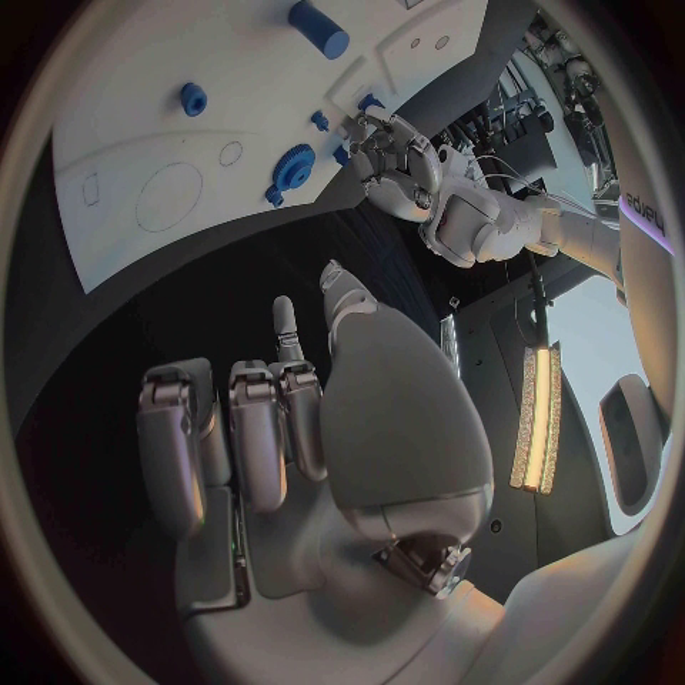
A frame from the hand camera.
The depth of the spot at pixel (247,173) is 16.7 centimetres.
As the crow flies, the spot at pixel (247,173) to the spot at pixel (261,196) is 5.8 centimetres.
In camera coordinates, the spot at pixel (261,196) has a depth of 22.3 centimetres.
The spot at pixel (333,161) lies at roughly 27.6 centimetres from the camera.
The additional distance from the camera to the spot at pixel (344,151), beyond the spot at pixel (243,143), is 12.4 centimetres.
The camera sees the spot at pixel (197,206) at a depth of 14.6 centimetres.
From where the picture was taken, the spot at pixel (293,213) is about 36.9 centimetres away.
